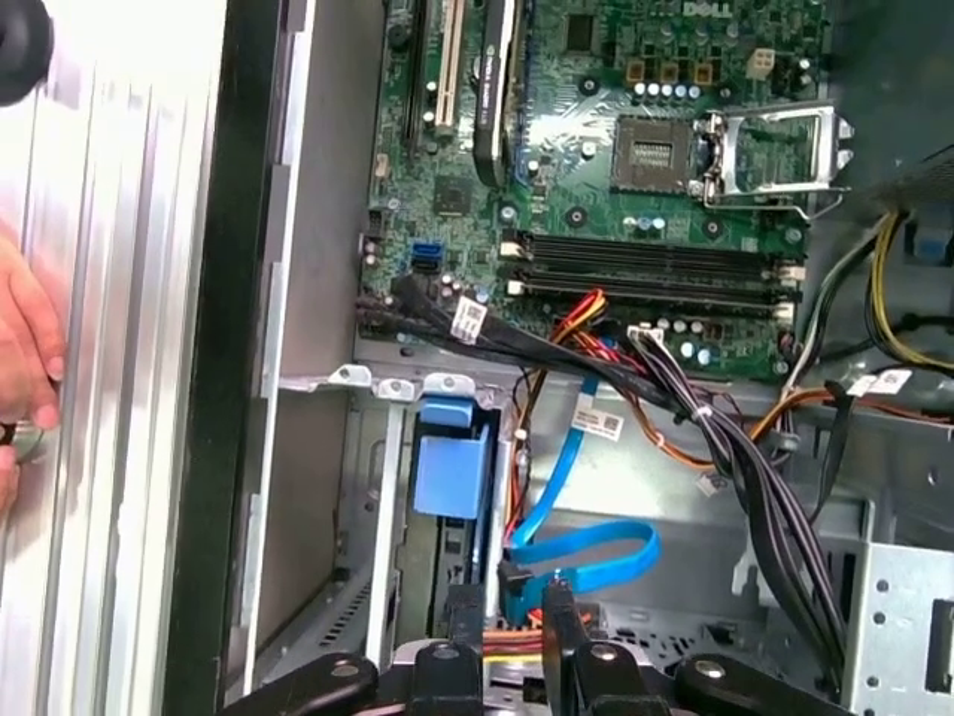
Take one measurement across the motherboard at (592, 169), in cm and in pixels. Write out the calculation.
Actual span ≈ 24.9 cm
Edges: (376, 146), (835, 196)
Span in pixels = √((835 − 376)² + (196 − 146)²) = 462 px
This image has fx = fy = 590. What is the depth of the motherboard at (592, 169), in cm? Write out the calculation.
Depth = focal length × actual span ÷ span in pixels = 590 × 24.9 ÷ 462 = 31.8 cm
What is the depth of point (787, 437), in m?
0.292
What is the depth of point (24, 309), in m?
0.360
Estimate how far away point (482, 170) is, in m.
0.288
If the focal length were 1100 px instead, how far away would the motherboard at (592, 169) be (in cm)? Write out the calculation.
Depth = focal length × actual span ÷ span in pixels = 1100 × 24.9 ÷ 462 = 59.3 cm
